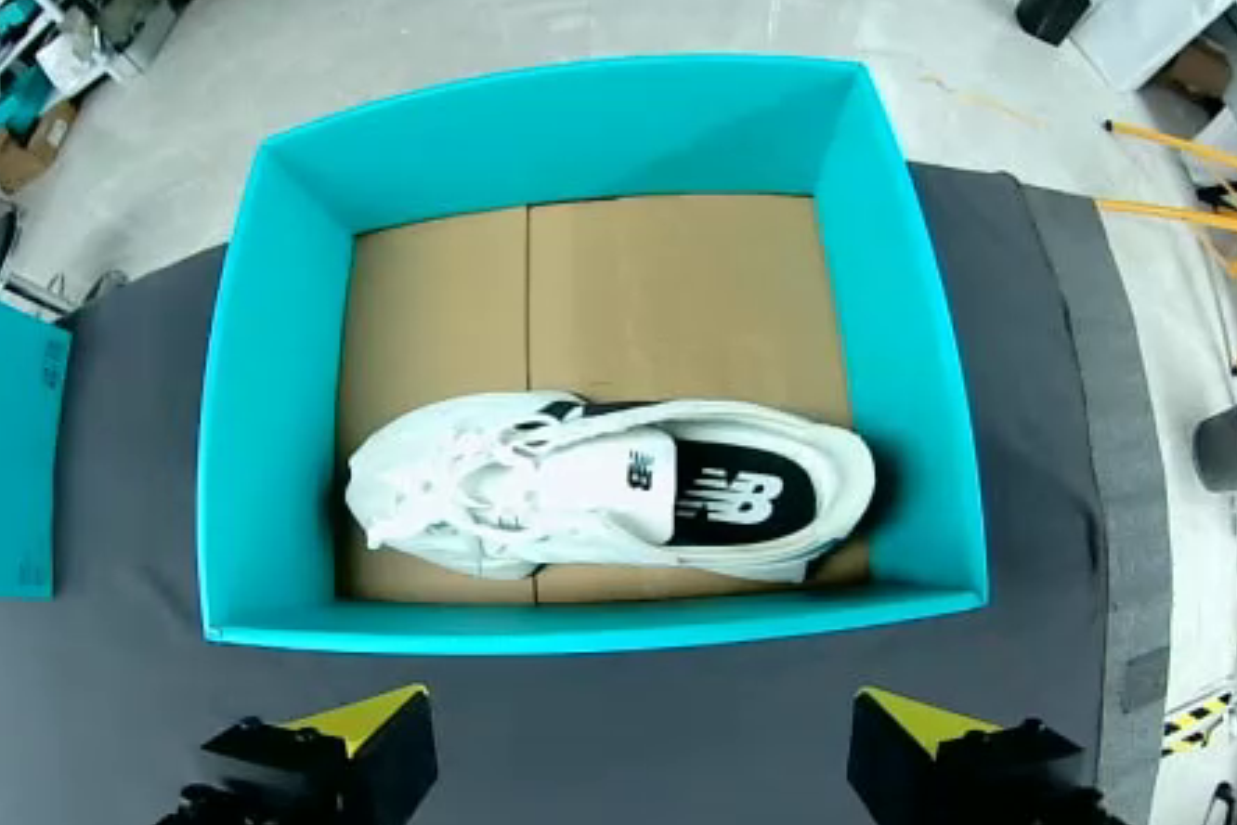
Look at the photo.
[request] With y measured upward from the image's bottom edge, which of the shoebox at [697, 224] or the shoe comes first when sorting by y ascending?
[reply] the shoe
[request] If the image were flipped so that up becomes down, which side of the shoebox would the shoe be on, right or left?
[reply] left
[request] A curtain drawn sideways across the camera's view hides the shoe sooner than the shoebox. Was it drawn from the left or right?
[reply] left
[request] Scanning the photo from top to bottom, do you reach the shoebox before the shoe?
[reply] yes
